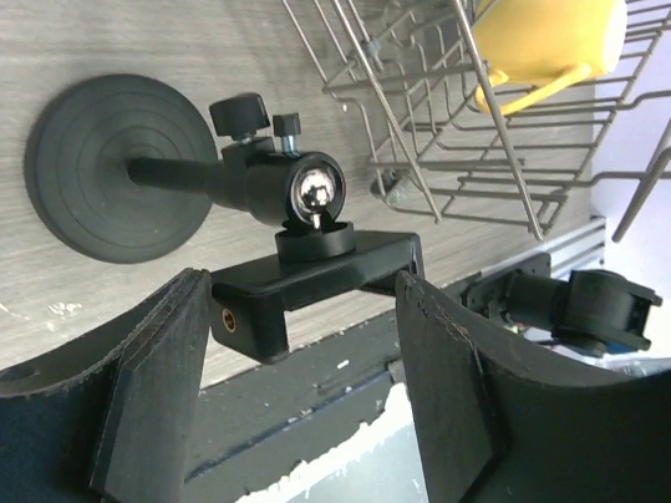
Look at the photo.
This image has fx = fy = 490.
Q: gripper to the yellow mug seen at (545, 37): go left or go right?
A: Right.
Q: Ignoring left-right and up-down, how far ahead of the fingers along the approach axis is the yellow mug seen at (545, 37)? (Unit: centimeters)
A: 27.0cm.
